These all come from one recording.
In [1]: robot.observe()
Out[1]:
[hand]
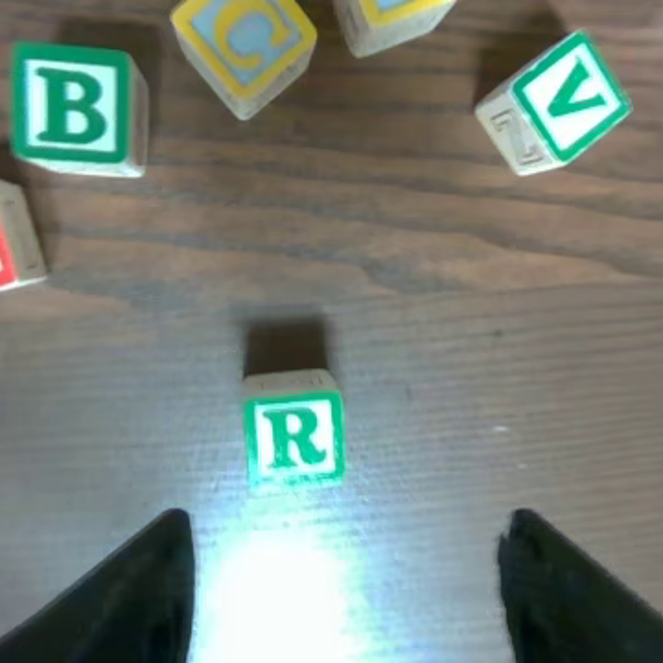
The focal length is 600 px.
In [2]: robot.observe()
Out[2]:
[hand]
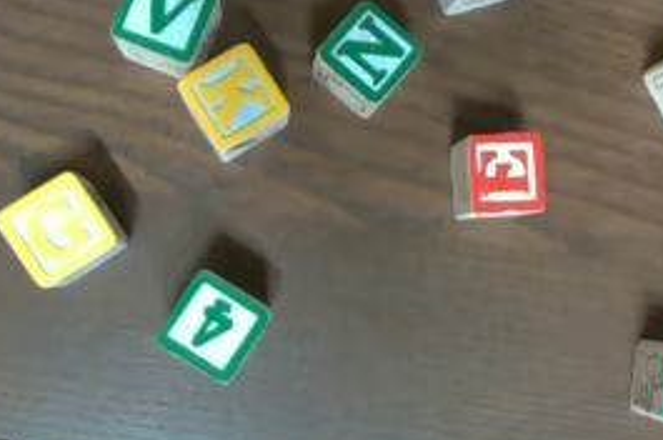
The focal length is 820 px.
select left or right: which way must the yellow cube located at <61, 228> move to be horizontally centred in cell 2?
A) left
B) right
B
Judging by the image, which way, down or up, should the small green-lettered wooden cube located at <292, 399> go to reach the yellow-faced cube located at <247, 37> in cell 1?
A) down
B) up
B
